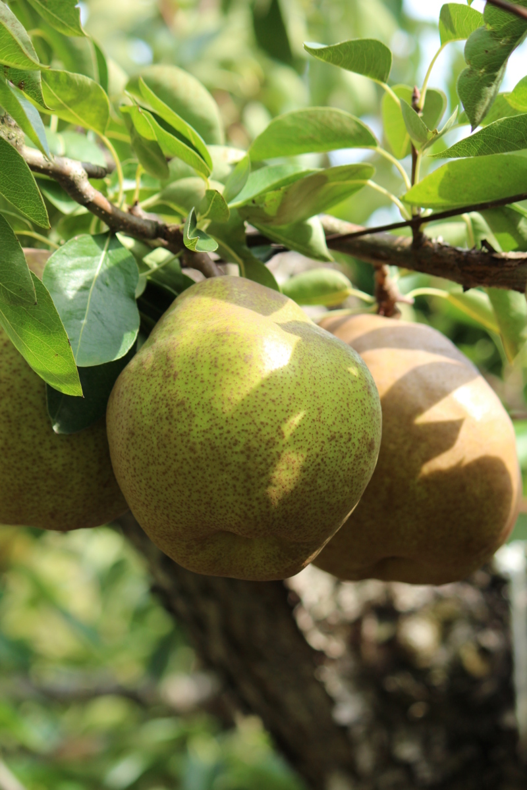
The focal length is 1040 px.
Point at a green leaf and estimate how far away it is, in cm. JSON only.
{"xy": [306, 195], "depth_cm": 34.2}
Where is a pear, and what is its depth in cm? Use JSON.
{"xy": [242, 433], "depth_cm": 28.7}
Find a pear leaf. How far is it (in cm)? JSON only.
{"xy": [95, 296], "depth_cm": 32.0}
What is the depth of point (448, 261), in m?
0.357
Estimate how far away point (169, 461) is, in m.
0.292
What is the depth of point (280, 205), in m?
0.339
